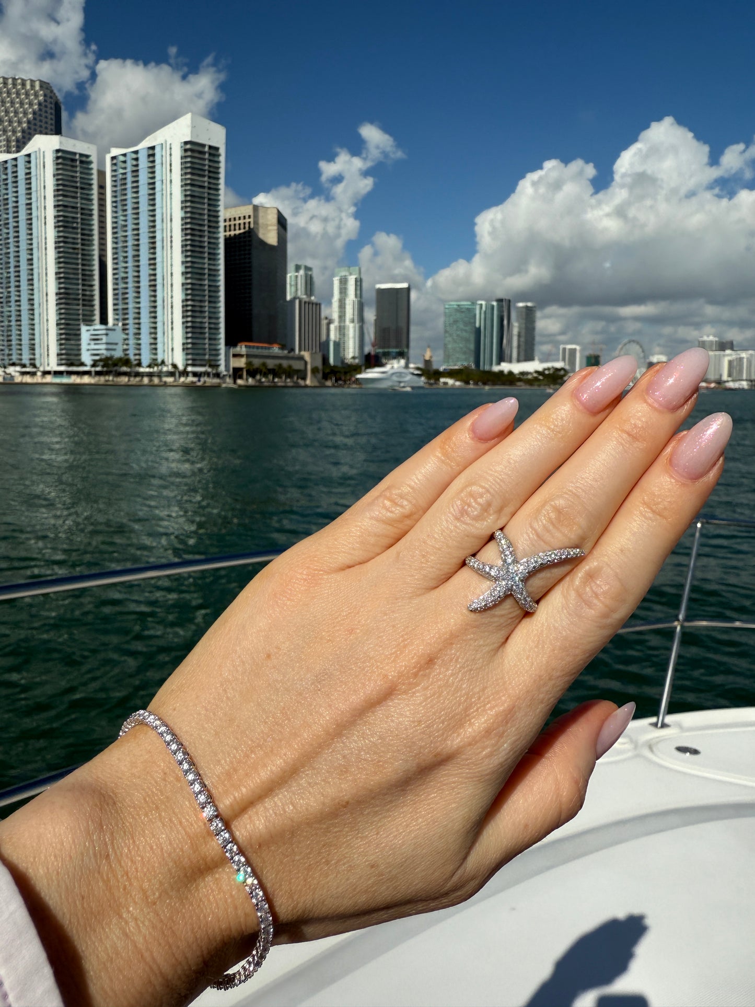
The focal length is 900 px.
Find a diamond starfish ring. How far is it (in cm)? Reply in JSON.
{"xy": [513, 574], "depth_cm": 20.4}
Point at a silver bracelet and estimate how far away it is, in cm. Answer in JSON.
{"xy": [224, 843], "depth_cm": 18.7}
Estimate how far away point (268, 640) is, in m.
0.217
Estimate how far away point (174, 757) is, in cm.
19.6
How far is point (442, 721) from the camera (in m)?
0.205
